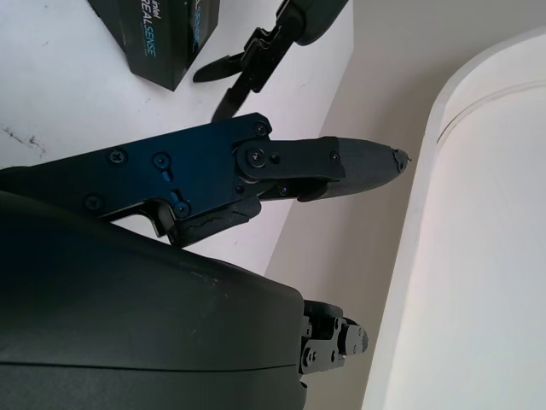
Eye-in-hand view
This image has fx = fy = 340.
Find the depth of the spot at <508, 62>. In cm, please.

The photo places the spot at <508, 62> at a depth of 84.3 cm.

How far away from the viewer does the spot at <252, 251> sit (cm)?

The distance between the lens and the spot at <252, 251> is 71.0 cm.

Find the distance between the spot at <473, 335> and the camera. In cm, please.

The distance from the camera to the spot at <473, 335> comes out to 65.4 cm.

Estimate, in the real 3D scene, the distance from the spot at <397, 99> to the spot at <473, 335>. In cm, please.

The distance from the spot at <397, 99> to the spot at <473, 335> is 61.8 cm.

